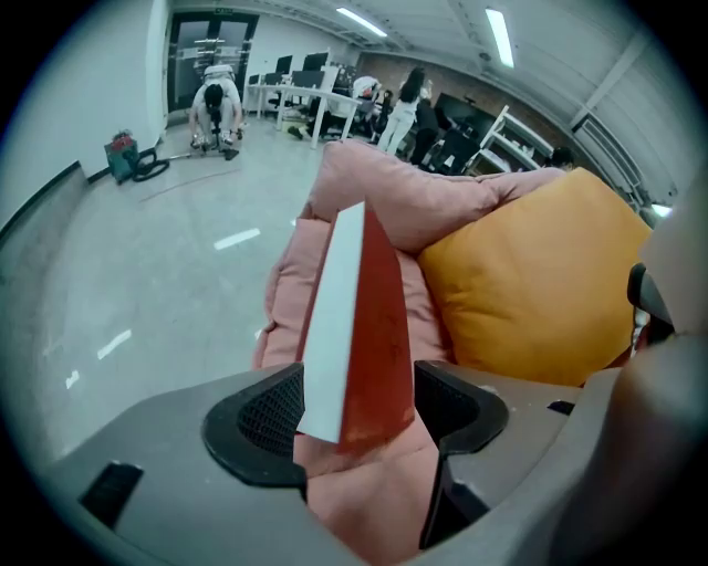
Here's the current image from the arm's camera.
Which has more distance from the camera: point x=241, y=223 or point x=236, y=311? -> point x=241, y=223
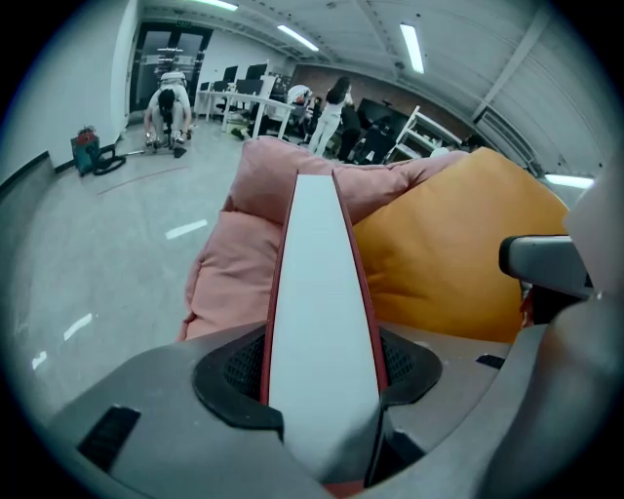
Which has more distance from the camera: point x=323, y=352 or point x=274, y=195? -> point x=274, y=195
